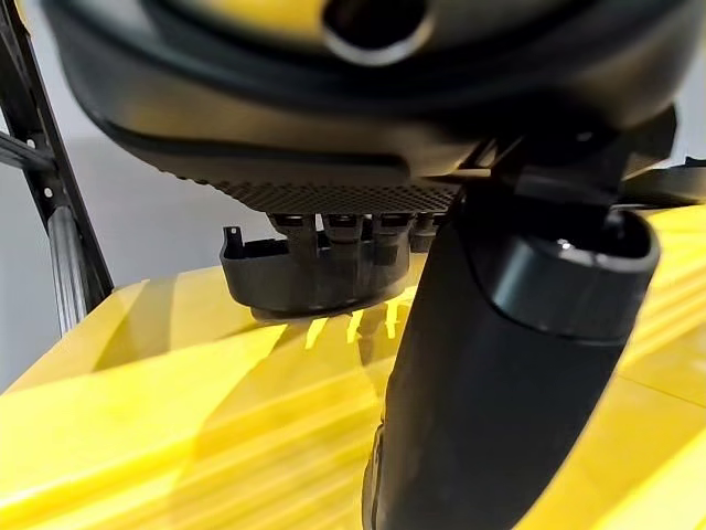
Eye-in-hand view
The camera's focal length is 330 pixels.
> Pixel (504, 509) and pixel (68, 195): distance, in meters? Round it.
0.68 meters.
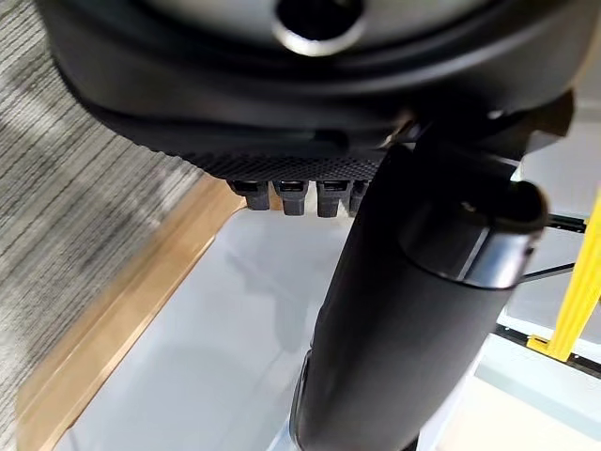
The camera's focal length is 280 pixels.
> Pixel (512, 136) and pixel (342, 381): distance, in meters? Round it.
0.07 meters.
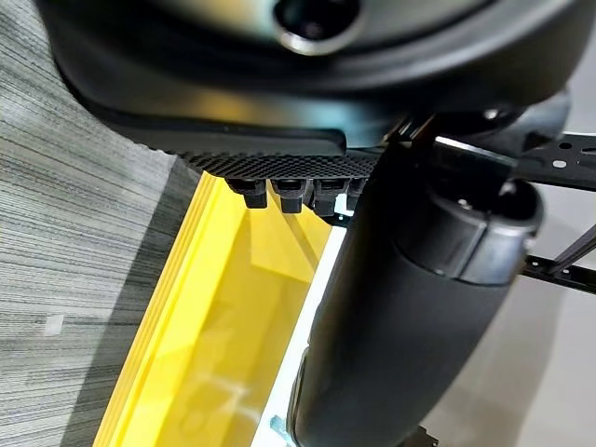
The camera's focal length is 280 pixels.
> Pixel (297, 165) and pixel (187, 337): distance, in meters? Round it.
0.56 meters.
